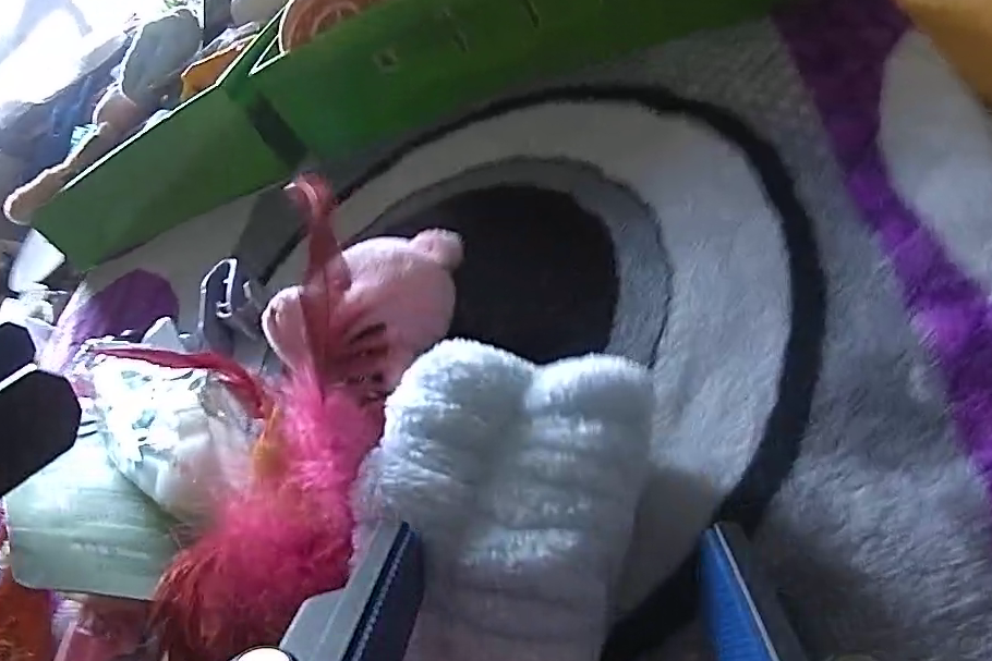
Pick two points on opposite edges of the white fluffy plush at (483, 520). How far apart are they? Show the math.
True span: about 5.1 cm
Edges: (357, 488), (623, 557)
Span in the image = sqrt((623 - 357)^2 + (557 - 488)^2) = 275 px
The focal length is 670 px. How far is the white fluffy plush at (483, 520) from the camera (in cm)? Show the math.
Distance from the camera = focal length * true span / span in the image = 670 * 5.1 / 275 = 12.4 cm
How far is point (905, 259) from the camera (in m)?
0.163
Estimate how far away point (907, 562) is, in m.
0.123
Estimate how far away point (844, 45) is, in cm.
22.2
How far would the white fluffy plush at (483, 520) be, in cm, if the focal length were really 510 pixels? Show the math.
Distance from the camera = focal length * true span / span in the image = 510 * 5.1 / 275 = 9.5 cm
